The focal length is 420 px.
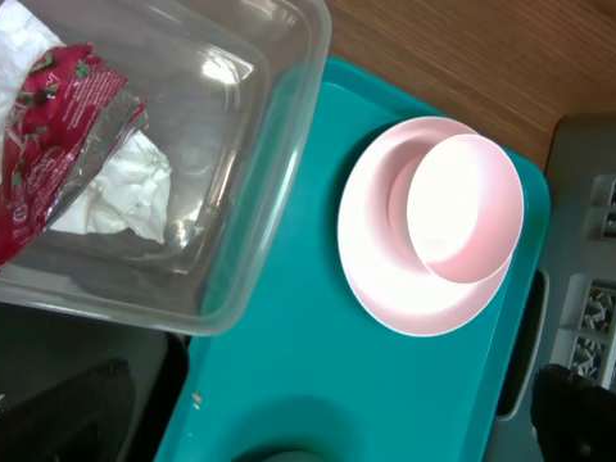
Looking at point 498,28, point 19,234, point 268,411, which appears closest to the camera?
point 19,234

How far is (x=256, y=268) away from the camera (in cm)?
21.3

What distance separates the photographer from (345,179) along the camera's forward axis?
1.120 ft

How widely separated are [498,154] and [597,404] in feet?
0.994

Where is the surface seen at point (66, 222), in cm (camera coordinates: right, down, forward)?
(-14.1, -0.5, 25.3)

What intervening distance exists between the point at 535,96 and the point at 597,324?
0.231 m

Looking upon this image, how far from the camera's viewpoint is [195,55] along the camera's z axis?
292 mm

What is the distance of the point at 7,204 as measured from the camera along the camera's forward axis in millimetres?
191

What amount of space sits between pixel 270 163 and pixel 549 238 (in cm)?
32.3

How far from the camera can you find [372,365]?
36.1 cm

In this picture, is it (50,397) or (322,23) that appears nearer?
(50,397)

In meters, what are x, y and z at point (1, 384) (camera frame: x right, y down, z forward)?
(-0.189, 0.095, 0.268)

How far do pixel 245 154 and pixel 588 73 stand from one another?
39.8 centimetres

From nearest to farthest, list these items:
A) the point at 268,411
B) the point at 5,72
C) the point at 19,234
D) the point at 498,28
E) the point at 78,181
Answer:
the point at 19,234
the point at 78,181
the point at 5,72
the point at 268,411
the point at 498,28

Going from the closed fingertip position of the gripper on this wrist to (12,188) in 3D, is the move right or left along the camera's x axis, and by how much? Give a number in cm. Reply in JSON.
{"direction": "left", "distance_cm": 13.7}

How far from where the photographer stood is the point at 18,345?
0.269m

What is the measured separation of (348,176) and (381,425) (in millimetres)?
223

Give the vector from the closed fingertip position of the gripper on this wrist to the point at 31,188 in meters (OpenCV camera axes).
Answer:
(-0.130, -0.054, 0.101)

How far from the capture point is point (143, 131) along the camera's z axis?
0.920 ft

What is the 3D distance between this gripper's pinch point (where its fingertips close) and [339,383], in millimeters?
274

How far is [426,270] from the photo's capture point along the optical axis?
354mm

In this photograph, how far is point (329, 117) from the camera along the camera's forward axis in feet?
1.092

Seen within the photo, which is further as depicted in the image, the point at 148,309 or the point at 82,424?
the point at 148,309

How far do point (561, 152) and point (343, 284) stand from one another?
10.81 inches

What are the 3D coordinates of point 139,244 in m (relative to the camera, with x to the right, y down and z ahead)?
(-0.111, 0.009, 0.284)

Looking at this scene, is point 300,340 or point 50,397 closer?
point 50,397

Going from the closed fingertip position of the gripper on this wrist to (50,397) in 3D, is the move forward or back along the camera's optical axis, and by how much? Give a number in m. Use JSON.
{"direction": "back", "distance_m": 0.021}
